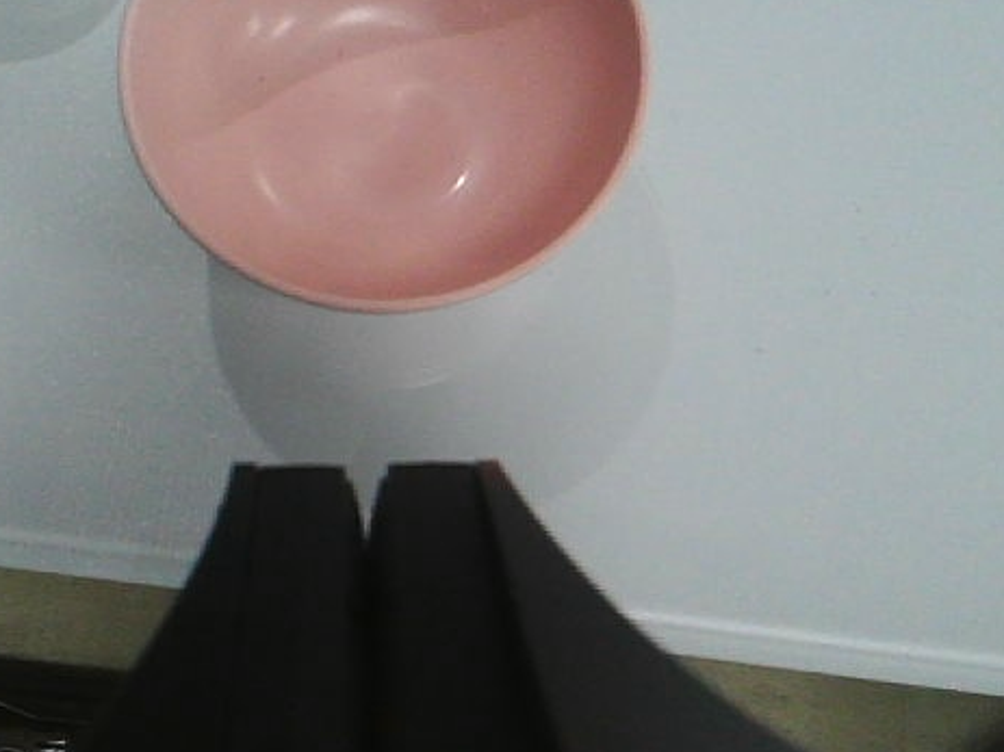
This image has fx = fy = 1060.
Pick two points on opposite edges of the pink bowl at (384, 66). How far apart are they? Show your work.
True span ≈ 13.4 cm
Opposite edges: (122, 69), (642, 69)
Apparent span = 642 − 122 = 520 px
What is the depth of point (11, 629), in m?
1.001
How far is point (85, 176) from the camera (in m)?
0.329
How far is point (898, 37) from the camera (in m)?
0.334
